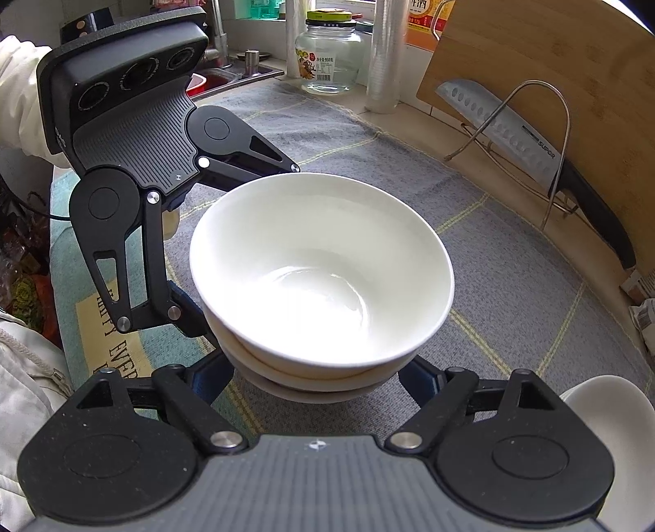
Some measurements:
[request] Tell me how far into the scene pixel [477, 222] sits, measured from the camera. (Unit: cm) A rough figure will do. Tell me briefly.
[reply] Close to 27 cm.
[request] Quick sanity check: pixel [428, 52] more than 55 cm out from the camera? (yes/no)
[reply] no
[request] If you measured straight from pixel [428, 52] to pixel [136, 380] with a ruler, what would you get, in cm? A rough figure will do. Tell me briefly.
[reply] Looks like 51 cm.
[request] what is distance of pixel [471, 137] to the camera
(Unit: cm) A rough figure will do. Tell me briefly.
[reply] Roughly 29 cm.
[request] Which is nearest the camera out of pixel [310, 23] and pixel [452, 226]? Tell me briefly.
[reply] Closer: pixel [452, 226]
